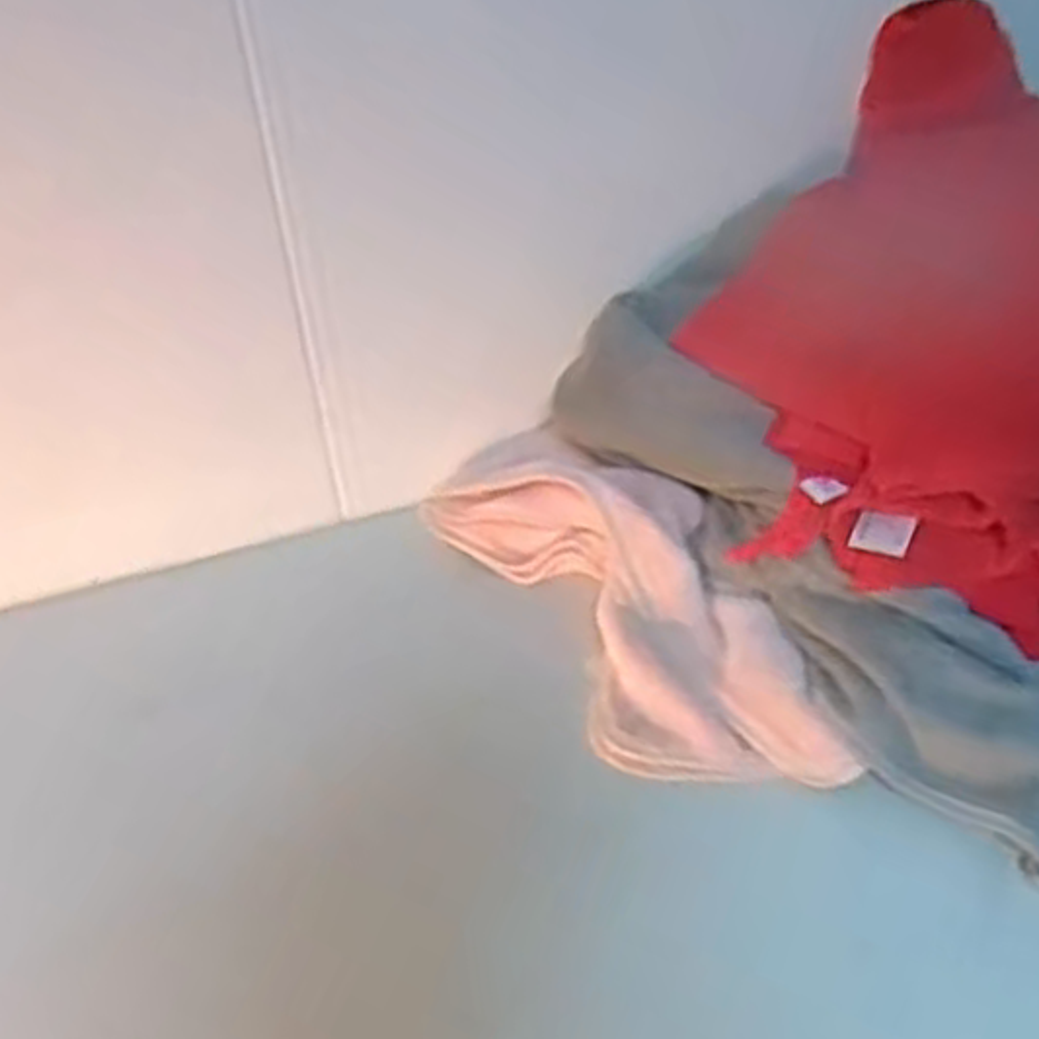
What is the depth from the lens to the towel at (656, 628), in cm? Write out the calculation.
Edges: (540, 426), (805, 785)
True size across the view ≈ 24.1 cm
Size in the image = √((805 - 540)² + (785 - 426)²) = 446 px
Focal length ≈ 1330 px
Depth = focal length · true size / size in the image = 1330 · 24.1 / 446 = 71.9 cm
